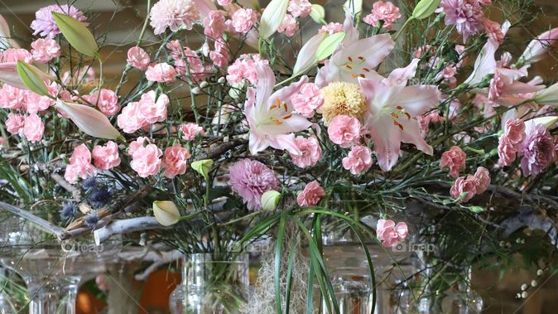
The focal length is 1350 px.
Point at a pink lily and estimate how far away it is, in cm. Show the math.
Position in the image: (396, 113)
Edges: (388, 170), (402, 68)
Apparent size = sqrt((402 - 388)^2 + (170 - 68)^2) = 103 px
Actual size: about 13.7 cm
Distance = focal length * actual size / apparent size = 1350 * 13.7 / 103 = 179.6 cm
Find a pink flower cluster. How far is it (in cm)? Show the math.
Position in the image: (143, 112)
Edges: (118, 126), (167, 99)
Apparent size = sqrt((167 - 118)^2 + (126 - 99)^2) = 56 px
Actual size: about 7.6 cm
Distance = focal length * actual size / apparent size = 1350 * 7.6 / 56 = 183.2 cm
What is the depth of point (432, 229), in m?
2.10
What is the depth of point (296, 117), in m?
1.80
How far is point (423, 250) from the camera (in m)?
2.13
